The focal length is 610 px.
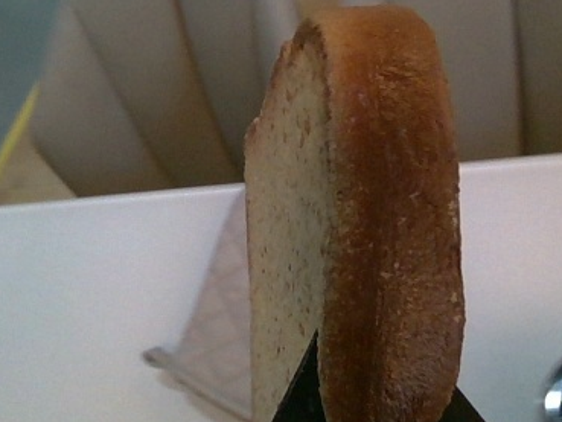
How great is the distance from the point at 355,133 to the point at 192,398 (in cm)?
53.3

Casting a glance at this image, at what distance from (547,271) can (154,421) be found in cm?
38.0

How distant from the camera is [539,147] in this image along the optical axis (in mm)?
774

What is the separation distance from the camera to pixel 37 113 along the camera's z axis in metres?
0.89

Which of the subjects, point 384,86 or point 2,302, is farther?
point 2,302

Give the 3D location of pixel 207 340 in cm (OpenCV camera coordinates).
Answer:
(-6.5, 11.7, 55.6)

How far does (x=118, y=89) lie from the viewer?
92.0 centimetres

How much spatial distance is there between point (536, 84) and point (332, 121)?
740 mm

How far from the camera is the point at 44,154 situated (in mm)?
907

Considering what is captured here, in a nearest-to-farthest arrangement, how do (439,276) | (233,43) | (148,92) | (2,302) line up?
(439,276), (2,302), (233,43), (148,92)

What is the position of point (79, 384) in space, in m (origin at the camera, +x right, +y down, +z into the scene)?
(-0.200, 0.174, 0.619)

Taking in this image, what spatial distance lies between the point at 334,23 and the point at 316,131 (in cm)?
1.6

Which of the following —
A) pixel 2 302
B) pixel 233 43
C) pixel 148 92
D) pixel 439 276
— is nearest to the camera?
pixel 439 276

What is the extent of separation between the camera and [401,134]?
74 mm

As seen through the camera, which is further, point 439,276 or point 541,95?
point 541,95

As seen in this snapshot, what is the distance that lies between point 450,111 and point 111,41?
86.9 cm

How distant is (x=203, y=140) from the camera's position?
96.8 cm

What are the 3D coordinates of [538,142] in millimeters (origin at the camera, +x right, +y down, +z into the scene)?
(337, -90, 773)

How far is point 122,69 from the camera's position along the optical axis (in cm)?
89.8

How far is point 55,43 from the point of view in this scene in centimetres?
87.3

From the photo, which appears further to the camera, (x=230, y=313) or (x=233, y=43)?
(x=233, y=43)

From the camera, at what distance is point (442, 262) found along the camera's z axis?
73mm

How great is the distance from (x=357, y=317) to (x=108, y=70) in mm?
900
